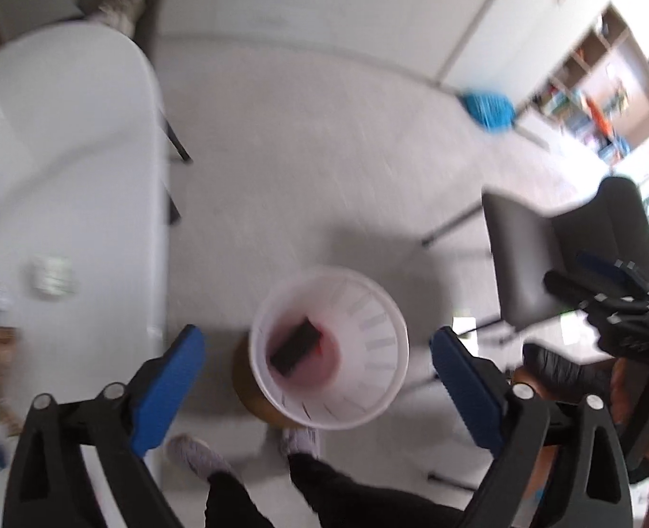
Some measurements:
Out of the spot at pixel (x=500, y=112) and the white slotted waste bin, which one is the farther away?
the spot at pixel (x=500, y=112)

